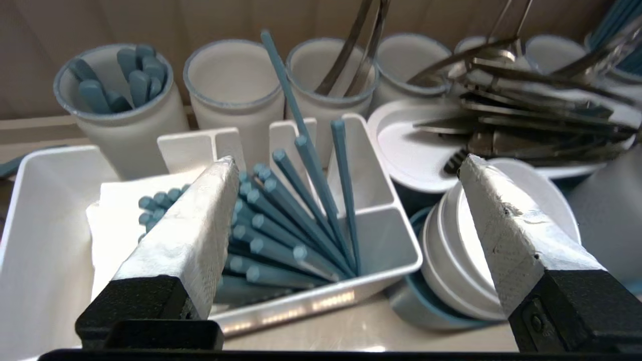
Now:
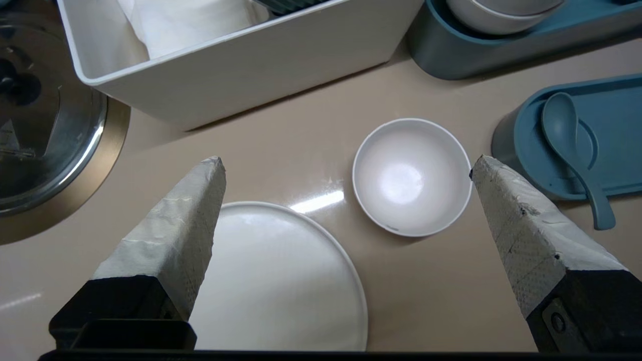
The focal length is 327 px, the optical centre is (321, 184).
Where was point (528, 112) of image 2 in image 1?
out of view
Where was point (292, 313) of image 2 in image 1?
out of view
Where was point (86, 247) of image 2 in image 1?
out of view
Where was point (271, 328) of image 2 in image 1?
out of view
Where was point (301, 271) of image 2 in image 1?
out of view
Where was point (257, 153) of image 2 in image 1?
out of view
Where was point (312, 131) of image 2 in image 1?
out of view
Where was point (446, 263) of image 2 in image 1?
out of view
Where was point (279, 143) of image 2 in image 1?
out of view
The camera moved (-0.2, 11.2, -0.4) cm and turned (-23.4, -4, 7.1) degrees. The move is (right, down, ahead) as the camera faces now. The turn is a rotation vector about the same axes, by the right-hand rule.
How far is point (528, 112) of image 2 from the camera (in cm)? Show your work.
Same point in image 1: out of view, so can't triangulate
Depth by eye ≈ 36.7 cm
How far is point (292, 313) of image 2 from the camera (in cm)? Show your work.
Same point in image 1: out of view, so can't triangulate
Depth by eye ≈ 38.0 cm
